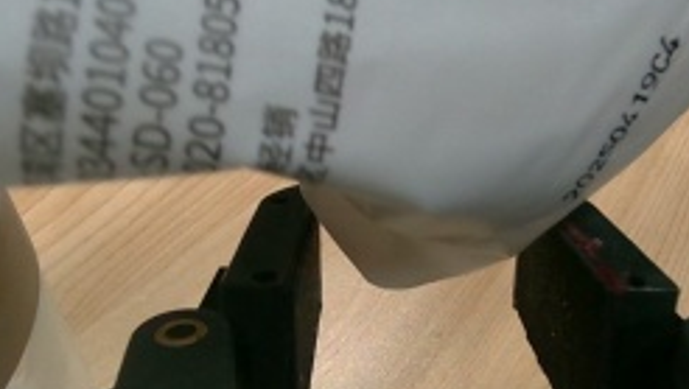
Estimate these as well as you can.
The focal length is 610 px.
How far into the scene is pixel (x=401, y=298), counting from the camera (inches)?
7.5
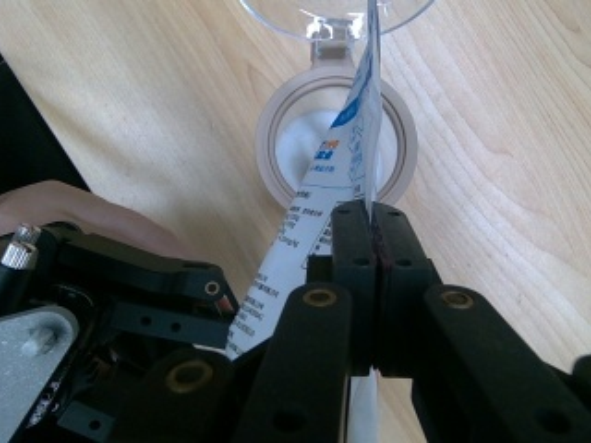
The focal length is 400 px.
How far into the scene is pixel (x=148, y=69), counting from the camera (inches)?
11.4
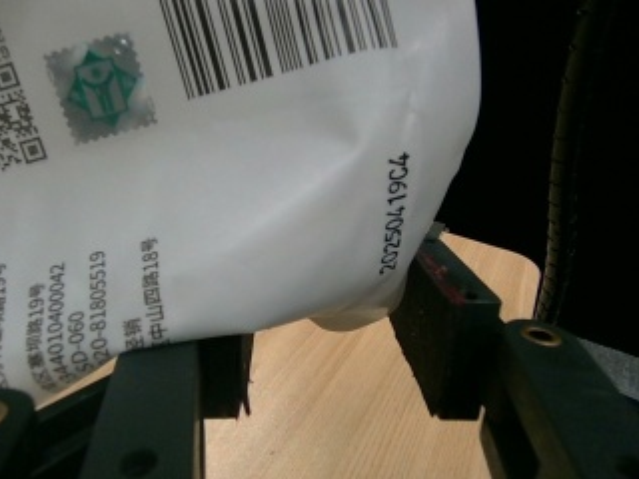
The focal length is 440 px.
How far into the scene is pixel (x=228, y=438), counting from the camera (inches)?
8.2
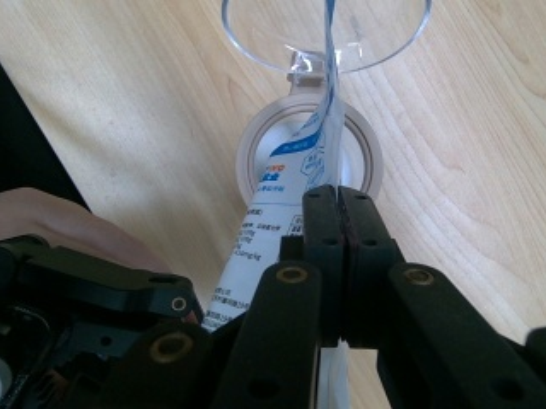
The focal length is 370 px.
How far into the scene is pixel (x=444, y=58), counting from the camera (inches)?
11.4
